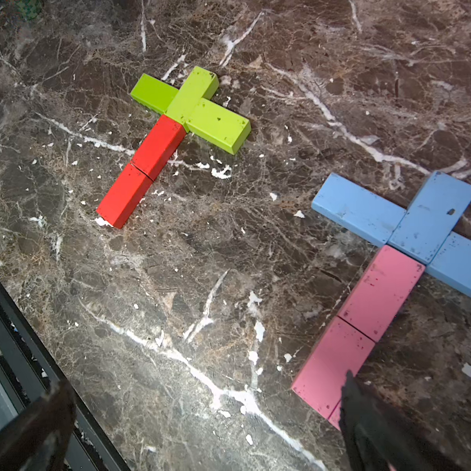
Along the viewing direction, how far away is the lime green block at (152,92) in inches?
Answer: 11.7
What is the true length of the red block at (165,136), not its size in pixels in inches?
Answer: 2.4
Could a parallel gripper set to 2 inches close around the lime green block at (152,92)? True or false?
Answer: True.
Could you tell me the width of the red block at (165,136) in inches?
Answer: 1.3
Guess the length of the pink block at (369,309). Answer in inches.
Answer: 2.4
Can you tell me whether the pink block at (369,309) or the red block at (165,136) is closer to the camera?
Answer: pink block
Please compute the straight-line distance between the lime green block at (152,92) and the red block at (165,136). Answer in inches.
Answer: 2.4
